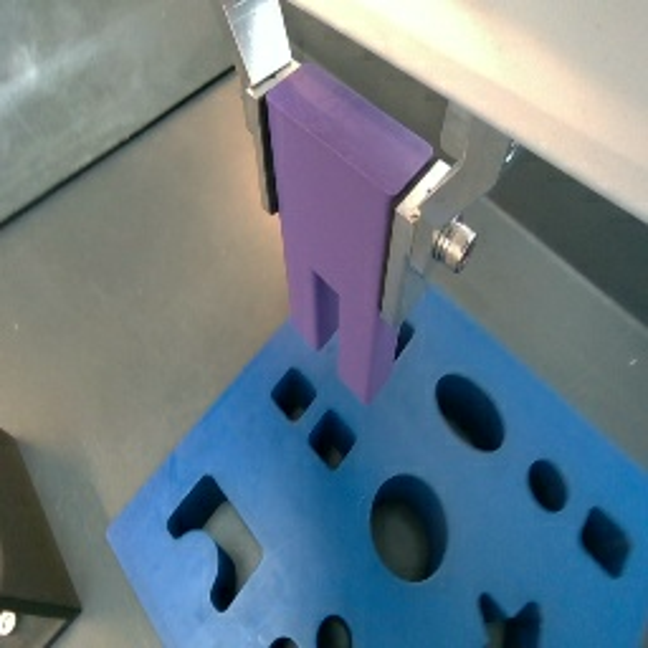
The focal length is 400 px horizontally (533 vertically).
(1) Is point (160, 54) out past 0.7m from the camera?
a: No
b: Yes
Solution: a
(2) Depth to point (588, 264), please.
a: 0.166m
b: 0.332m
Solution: b
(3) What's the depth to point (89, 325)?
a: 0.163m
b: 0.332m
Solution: b
